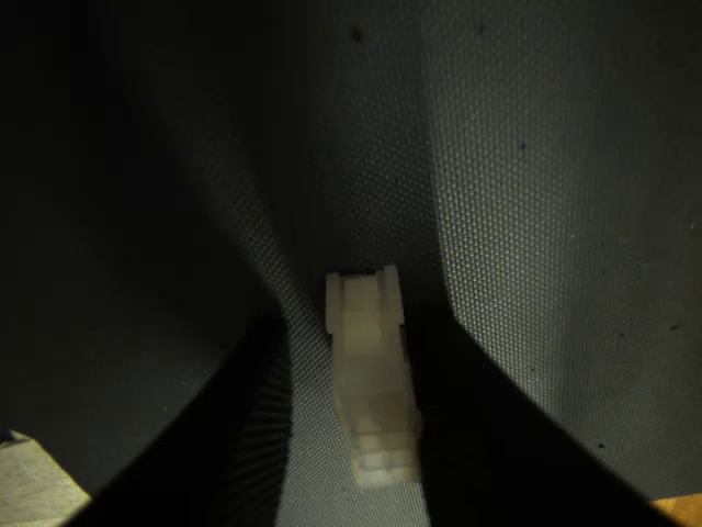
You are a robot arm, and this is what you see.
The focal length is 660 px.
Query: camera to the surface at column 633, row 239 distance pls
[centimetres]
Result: 13.0
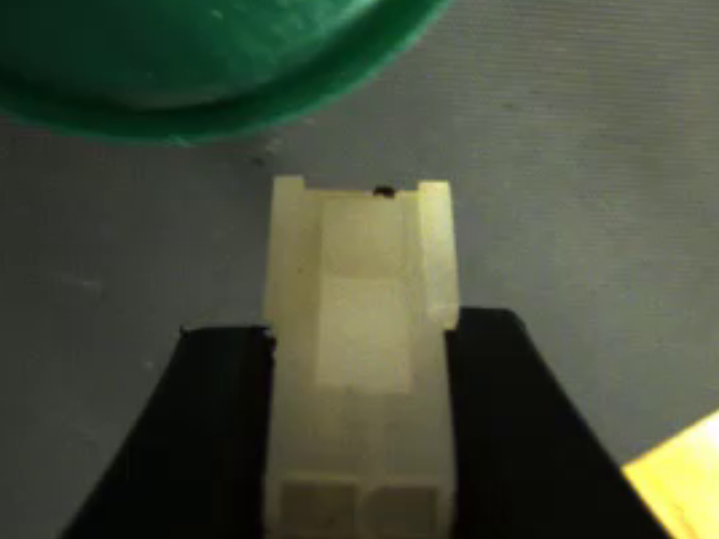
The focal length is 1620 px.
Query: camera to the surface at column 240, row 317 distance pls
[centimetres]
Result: 23.1
